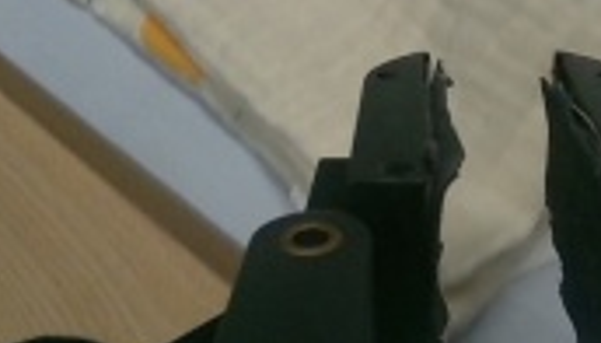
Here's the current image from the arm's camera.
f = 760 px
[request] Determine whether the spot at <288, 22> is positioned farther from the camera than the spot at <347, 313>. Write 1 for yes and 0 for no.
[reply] 1
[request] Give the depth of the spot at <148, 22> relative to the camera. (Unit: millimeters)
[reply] 207 millimeters
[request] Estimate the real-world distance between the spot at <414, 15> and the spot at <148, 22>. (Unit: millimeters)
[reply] 71 millimeters
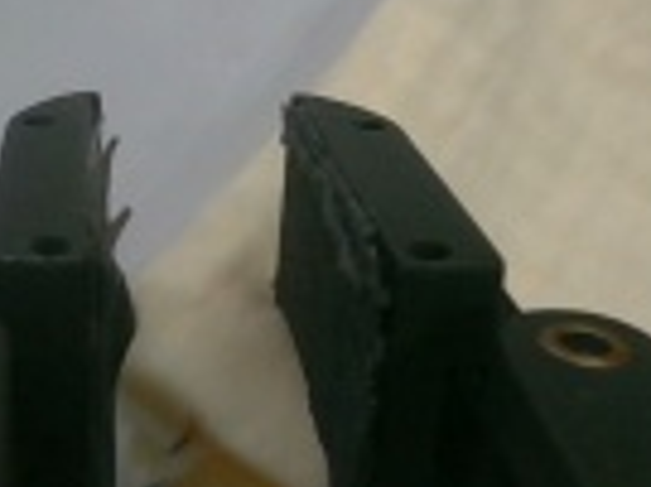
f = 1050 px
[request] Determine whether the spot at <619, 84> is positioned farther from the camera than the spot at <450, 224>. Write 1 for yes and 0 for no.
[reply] 1
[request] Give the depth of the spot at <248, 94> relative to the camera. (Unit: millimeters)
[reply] 143 millimeters
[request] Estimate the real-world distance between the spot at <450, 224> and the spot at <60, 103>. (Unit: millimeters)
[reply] 41 millimeters
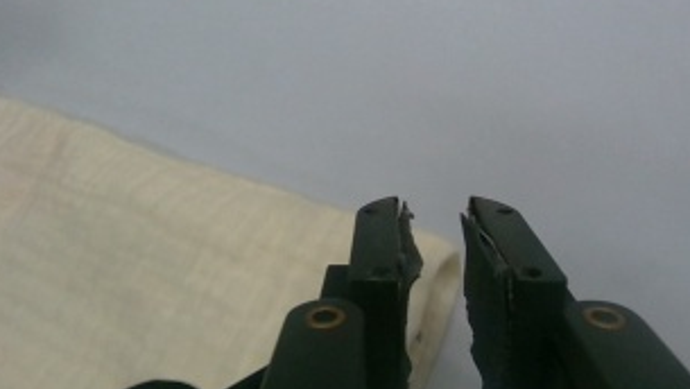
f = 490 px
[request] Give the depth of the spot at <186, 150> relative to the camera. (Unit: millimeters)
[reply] 199 millimeters
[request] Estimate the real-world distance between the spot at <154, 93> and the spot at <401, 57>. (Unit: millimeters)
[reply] 109 millimeters
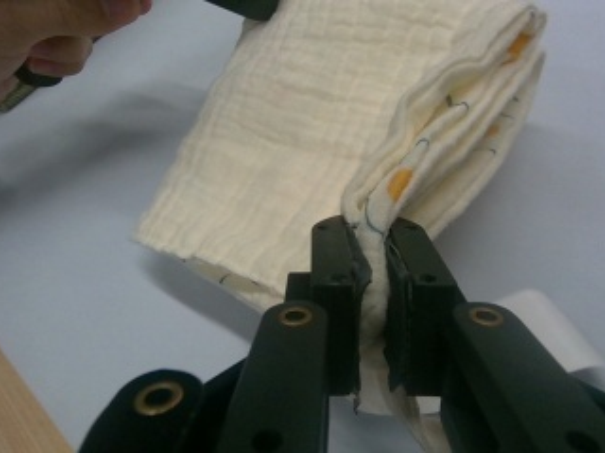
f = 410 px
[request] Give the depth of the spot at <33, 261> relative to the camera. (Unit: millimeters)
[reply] 234 millimeters
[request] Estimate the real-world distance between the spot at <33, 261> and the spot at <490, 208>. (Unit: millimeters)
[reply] 237 millimeters
